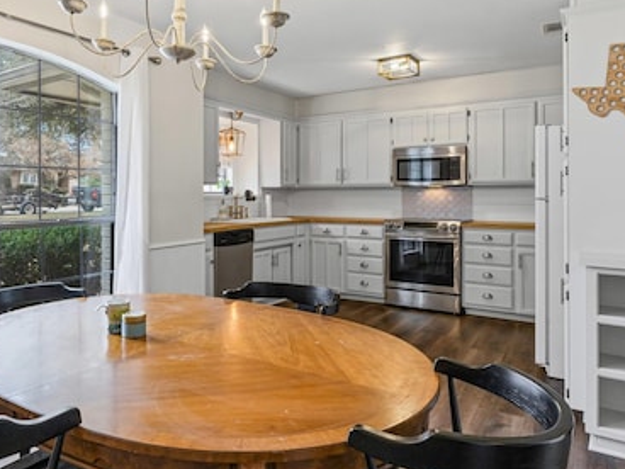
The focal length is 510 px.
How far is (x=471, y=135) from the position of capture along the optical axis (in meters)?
5.46

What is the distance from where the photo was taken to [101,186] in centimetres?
334

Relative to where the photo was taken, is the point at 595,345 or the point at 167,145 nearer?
the point at 595,345

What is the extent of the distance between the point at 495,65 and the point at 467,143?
0.83 meters

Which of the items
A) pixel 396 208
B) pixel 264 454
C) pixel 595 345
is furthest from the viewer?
pixel 396 208

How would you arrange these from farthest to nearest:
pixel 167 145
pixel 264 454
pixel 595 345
pixel 167 145 > pixel 595 345 > pixel 264 454

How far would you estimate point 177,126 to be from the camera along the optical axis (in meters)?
3.65

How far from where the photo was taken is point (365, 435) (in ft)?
3.45

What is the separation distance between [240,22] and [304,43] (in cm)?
75

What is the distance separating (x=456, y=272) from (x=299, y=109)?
8.81 feet

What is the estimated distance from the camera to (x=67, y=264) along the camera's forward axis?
3121 mm

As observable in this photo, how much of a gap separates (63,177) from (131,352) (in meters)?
1.94

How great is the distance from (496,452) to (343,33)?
11.0ft

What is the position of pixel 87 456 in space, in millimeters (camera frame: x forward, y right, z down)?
(1114, -507, 493)

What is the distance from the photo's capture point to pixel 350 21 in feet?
11.6

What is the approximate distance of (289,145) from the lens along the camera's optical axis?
6166 mm

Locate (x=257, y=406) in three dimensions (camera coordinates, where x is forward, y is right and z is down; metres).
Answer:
(1.22, -0.14, 0.40)

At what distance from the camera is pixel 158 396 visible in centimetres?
124

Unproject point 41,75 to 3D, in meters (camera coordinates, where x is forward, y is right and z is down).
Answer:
(2.82, -1.67, -0.98)

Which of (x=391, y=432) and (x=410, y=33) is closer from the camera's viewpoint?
(x=391, y=432)

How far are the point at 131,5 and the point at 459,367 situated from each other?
9.32 ft

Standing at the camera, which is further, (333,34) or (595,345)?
(333,34)

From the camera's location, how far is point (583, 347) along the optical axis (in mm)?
2928
